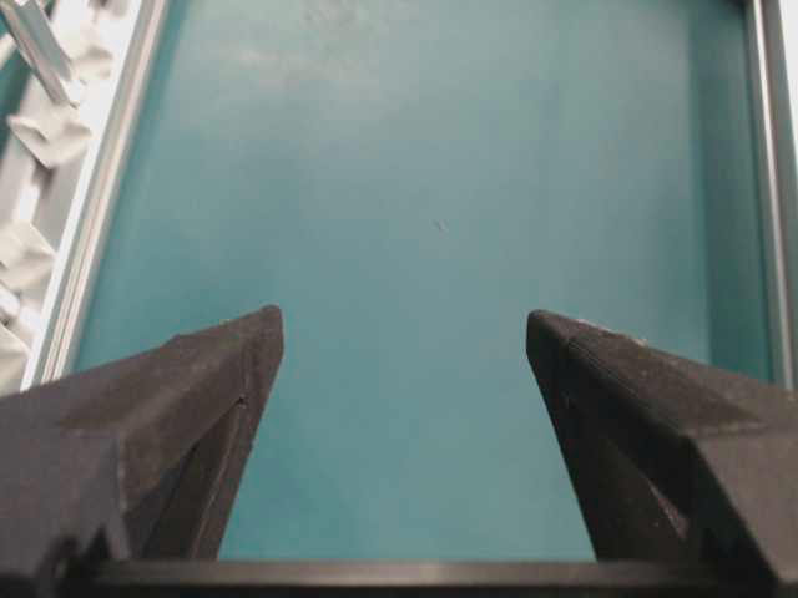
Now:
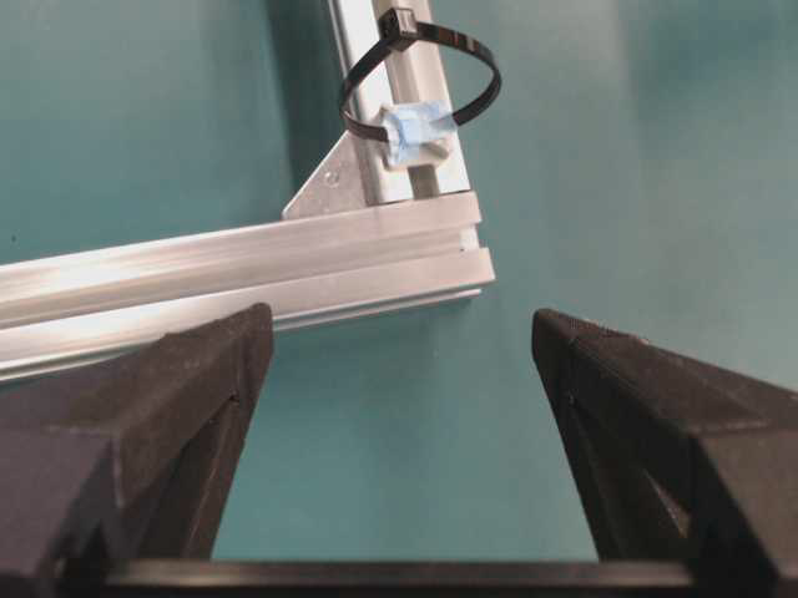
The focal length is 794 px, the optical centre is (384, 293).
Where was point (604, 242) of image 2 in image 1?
out of view
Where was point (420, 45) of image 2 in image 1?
out of view
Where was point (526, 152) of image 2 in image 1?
out of view
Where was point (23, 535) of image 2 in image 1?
on the gripper
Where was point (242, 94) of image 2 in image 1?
hidden
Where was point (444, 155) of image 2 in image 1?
out of view
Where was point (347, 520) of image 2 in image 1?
out of view
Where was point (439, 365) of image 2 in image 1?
out of view
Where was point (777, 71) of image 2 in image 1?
out of view
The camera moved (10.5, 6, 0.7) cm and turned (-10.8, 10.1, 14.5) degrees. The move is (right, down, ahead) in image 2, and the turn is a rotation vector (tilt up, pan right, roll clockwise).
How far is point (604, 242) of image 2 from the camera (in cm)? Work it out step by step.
Match in image 1: out of view, so can't triangulate
Estimated depth ≈ 28.2 cm
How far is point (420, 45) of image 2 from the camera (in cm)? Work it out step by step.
Match in image 1: out of view, so can't triangulate
Estimated depth ≈ 25.6 cm
